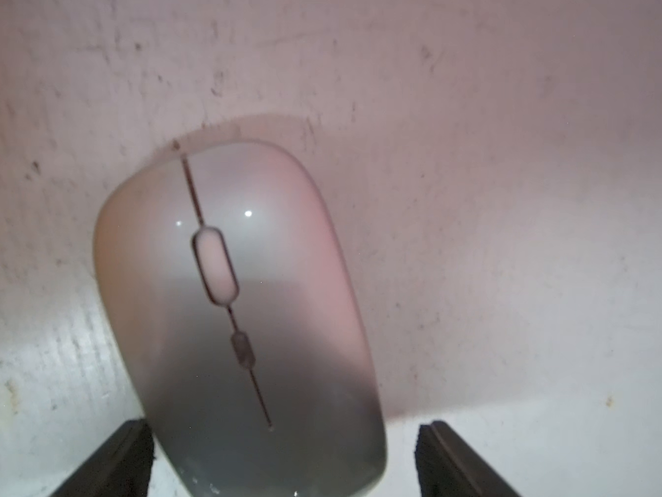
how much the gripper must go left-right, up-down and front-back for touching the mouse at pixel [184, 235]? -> In the end effector's own frame, reaching the mouse at pixel [184, 235] takes a move of 2.6 centimeters to the left, 5.7 centimeters up and 0.7 centimeters forward.
